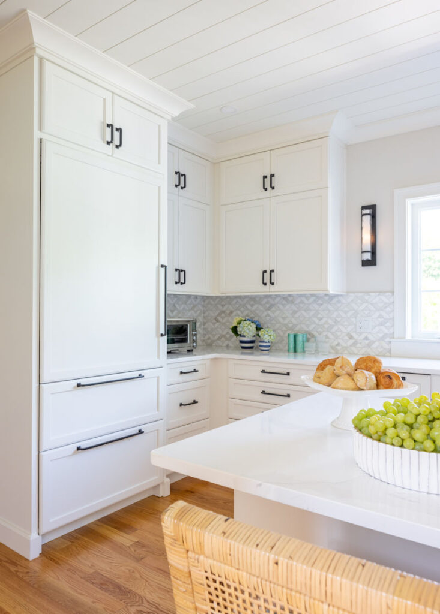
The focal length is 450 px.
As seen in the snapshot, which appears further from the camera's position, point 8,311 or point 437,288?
point 437,288

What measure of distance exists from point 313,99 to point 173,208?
125 centimetres

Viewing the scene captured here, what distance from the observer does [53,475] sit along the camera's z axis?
2.26 meters

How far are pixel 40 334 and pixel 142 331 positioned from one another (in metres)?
0.71

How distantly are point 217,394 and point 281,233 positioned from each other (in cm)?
135

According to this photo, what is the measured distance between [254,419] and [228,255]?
2.53 meters

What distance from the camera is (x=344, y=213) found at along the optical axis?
353 cm

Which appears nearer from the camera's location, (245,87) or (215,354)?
(245,87)

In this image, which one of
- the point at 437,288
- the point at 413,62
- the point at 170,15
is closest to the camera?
the point at 170,15

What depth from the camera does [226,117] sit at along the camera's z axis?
3258 millimetres

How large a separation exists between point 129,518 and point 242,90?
106 inches

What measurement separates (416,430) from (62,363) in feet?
6.09

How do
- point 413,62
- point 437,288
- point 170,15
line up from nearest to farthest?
point 170,15 → point 413,62 → point 437,288

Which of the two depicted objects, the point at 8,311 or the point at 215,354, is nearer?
the point at 8,311

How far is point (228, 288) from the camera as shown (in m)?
3.79

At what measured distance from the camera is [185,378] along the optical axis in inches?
127

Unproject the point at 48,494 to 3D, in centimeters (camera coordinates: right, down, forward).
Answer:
(-85, 93, 223)

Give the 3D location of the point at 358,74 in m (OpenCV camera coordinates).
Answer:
(0.80, -1.36, 2.62)

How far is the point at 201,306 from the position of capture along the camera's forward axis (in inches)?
170

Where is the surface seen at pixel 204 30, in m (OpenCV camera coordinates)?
(-0.07, -1.35, 2.19)

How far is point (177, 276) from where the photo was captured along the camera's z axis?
11.5 feet

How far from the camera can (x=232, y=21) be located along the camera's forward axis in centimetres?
212

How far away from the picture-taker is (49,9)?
2021 mm
